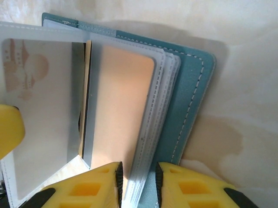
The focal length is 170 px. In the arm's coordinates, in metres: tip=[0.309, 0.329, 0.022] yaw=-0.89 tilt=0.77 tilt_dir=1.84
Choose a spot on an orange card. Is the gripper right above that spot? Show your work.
Orange card: at (124, 108)
Where the gripper would land: (142, 169)
Gap right in the picture ≈ -0.011 m
Gap up in the picture ≈ 0.033 m
Picture right, in the arm's axes = (cos(yaw), sin(yaw)) = (cos(-0.89), sin(-0.89)) = (0.629, -0.777)
Picture up, in the arm's axes = (-sin(yaw), cos(yaw)) = (0.777, 0.629)
Move = gap right × picture right + gap up × picture up = -0.011 × (0.629, -0.777) + 0.033 × (0.777, 0.629) = (0.019, 0.029) m
New position = tip + move = (0.309, 0.329) + (0.019, 0.029) = (0.328, 0.358) m
Length of the move = √(0.019² + 0.029²) = 0.035 m
Lined up (within 0.02 m)? 0.035 ≥ 0.02, so no
